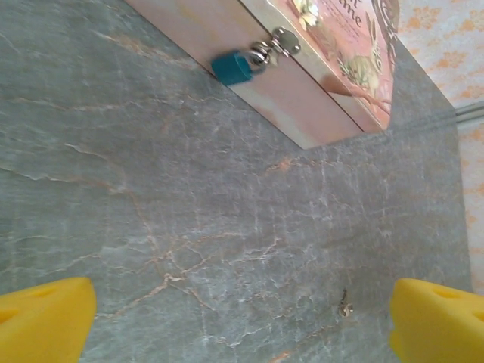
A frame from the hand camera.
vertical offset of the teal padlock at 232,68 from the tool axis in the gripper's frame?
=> 5.2 cm up.
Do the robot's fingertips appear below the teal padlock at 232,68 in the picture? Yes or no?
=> Yes.
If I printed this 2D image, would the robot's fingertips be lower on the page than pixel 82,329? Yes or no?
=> No.
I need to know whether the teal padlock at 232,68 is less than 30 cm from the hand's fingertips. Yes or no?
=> Yes.
